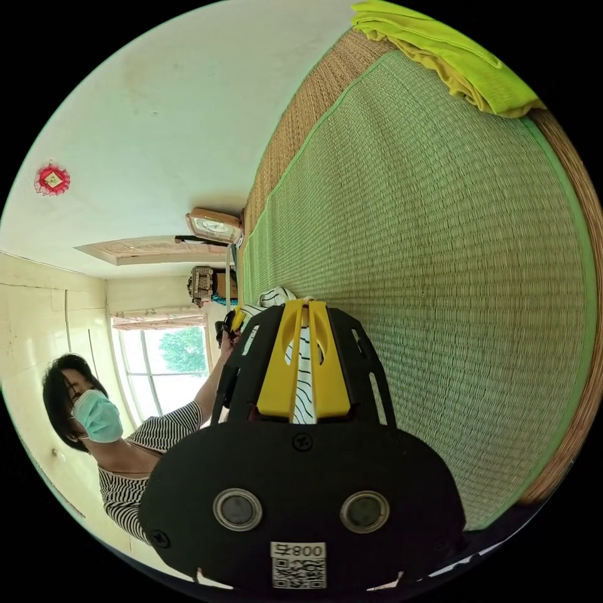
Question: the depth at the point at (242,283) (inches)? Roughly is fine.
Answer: 44

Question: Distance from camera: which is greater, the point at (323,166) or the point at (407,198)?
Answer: point at (323,166)

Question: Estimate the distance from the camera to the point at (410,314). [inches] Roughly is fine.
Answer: 5

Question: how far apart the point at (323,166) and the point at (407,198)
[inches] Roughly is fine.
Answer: 7

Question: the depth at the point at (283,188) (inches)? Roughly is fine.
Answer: 14

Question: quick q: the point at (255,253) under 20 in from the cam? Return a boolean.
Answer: False

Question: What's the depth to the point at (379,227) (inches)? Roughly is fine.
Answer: 6

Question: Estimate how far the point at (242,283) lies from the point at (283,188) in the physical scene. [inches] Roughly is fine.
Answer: 33

